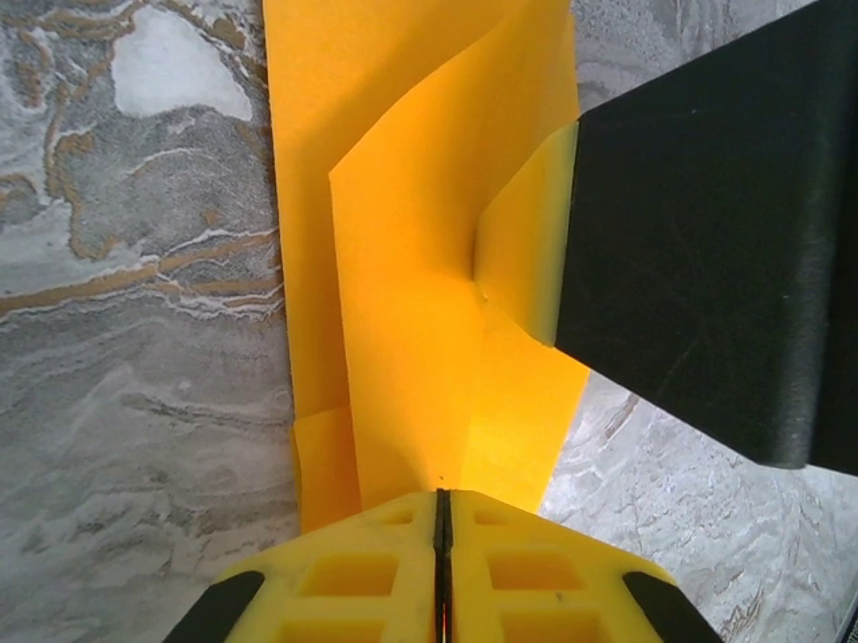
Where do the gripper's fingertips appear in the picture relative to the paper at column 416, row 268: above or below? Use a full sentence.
In the picture, the gripper's fingertips are below the paper at column 416, row 268.
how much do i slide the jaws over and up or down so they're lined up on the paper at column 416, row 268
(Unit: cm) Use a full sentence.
The horizontal and vertical correction to target the paper at column 416, row 268 is 0.6 centimeters left and 3.4 centimeters up.
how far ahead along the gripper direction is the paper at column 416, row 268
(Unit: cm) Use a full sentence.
The forward distance from the fingertips along the gripper's axis to the paper at column 416, row 268 is 3.6 centimeters.
